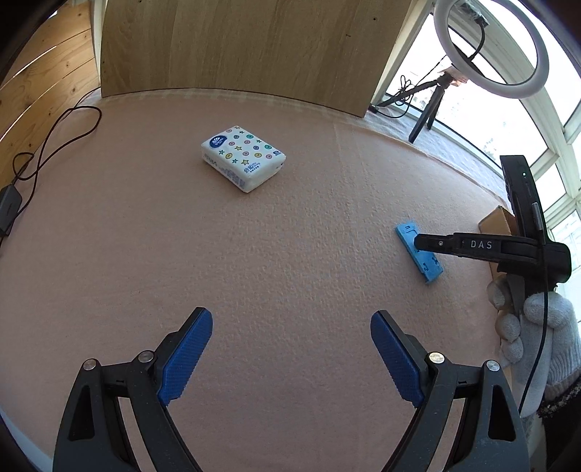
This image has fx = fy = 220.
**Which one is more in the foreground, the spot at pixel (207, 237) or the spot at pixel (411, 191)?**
spot at pixel (207, 237)

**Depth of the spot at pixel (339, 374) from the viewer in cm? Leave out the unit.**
15.5

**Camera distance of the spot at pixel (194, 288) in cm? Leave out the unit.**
16.0

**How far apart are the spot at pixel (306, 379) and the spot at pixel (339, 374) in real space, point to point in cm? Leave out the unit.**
2.8

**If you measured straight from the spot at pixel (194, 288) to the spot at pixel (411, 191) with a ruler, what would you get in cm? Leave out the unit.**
30.2

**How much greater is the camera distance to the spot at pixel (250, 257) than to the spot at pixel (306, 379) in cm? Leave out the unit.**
3.5

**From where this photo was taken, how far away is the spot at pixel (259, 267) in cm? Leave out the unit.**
18.1

